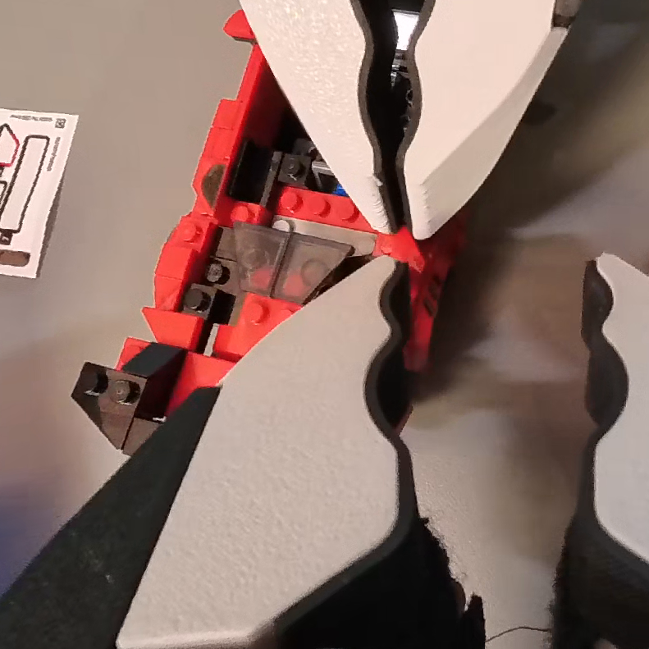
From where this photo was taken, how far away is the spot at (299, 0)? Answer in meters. 0.122 m
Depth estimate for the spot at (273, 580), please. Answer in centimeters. 7.2 cm
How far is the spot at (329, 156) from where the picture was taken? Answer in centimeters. 14.2 cm
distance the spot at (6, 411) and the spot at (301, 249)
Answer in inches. 4.3 in
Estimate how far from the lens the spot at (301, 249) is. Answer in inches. 6.4 in
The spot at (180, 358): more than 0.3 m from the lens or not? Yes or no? no
